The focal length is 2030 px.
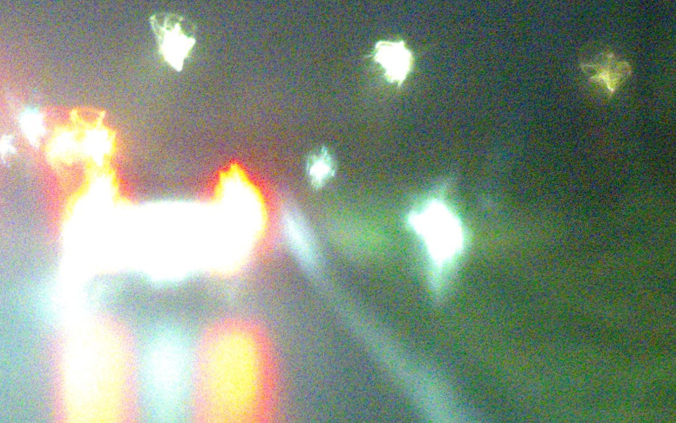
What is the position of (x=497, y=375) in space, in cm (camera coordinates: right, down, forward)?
(115, 117, 1470)

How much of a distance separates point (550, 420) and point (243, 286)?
19.4 ft

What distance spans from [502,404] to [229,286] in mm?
5053

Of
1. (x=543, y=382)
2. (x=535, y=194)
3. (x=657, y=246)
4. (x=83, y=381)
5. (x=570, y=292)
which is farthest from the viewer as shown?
(x=535, y=194)

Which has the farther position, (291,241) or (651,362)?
(291,241)

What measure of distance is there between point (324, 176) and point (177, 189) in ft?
124

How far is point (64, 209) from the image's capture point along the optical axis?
17.8m

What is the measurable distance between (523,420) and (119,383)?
641 cm

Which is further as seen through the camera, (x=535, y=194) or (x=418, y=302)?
(x=535, y=194)

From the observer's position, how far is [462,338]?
1711 centimetres

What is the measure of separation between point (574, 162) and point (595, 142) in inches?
31.0

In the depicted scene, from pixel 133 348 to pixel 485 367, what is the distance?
406cm

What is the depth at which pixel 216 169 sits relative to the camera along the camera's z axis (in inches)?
719

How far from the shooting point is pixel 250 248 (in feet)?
59.1

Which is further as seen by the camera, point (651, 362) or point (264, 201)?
point (264, 201)

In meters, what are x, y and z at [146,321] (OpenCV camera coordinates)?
(-1.69, 0.96, 17.94)

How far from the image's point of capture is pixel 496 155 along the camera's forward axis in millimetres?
47391

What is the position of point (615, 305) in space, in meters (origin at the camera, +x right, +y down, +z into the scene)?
(2.96, 0.99, 21.86)

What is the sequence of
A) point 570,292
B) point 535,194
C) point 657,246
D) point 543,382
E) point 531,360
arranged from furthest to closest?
point 535,194 > point 657,246 > point 570,292 > point 531,360 > point 543,382

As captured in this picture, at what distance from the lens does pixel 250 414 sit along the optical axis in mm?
17950

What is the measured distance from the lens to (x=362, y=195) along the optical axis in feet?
183

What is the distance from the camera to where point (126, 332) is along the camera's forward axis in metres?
17.9

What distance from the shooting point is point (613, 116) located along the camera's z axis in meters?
48.3
